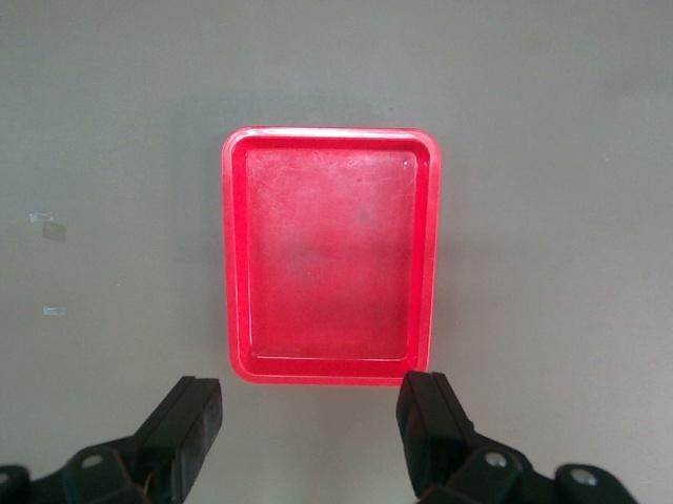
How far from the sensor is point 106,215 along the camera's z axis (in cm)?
53.7

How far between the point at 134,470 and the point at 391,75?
0.490 meters

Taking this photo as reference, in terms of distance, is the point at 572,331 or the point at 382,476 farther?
the point at 382,476

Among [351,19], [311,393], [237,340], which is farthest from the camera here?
[311,393]

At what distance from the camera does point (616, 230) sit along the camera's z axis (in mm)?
527

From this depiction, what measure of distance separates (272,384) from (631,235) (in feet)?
1.720

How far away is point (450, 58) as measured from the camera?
0.491m

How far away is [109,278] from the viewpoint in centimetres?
55.4

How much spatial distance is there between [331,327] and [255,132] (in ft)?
0.890

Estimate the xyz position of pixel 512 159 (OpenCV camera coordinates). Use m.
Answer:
(0.219, -0.120, 0.512)

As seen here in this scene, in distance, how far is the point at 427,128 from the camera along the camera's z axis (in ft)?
1.665

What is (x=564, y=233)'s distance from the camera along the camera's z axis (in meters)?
0.529

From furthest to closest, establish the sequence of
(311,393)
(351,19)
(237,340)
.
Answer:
(311,393) → (237,340) → (351,19)

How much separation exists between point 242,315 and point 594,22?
1.854ft

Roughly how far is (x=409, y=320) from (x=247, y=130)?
0.321m

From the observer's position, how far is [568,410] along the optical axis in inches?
22.79

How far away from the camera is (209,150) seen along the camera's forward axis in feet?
1.700

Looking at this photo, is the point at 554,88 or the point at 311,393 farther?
the point at 311,393

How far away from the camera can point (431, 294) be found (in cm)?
52.0

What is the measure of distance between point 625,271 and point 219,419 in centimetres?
57.1

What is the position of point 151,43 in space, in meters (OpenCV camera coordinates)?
(-0.229, -0.258, 0.494)

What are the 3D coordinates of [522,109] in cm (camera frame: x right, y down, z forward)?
(22.7, -17.9, 50.0)

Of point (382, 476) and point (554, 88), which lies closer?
point (554, 88)
